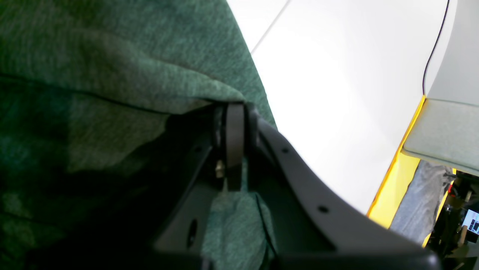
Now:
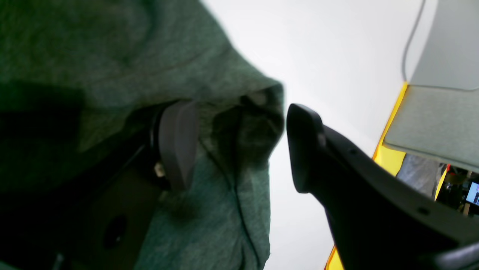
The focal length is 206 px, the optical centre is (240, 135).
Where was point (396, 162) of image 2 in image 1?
[411, 171]
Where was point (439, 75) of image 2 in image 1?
[455, 92]
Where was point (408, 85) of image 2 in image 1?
[426, 99]
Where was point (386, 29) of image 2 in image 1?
[412, 45]
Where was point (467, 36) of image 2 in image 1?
out of view
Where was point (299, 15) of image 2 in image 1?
[354, 23]
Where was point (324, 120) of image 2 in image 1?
[359, 117]
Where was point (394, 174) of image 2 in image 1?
[406, 184]
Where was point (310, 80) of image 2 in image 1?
[354, 79]
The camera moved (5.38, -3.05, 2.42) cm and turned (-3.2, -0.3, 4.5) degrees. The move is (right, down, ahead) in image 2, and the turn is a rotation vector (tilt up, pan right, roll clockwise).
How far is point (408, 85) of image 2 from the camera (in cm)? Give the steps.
Same point in image 1: (426, 99)
Lens distortion: small
Without the rotation = (426, 99) rotated by (3.2, 0.3, -4.5) degrees = (427, 72)
Parallax in x = 427 - 408 = 19 px
Pixels from centre = 427 - 240 = 187 px
Depth = (focal length · move right - pixels from centre · move ahead) / parallax = (206 · 5.38 - 187 · 2.42) / 19 = (1108.28 - 452.54) / 19 = 655.74 / 19 = 34.5 cm
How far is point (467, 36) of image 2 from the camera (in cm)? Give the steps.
Same point in image 1: out of view, so can't triangulate
Depth by eye ≈ 33.4 cm
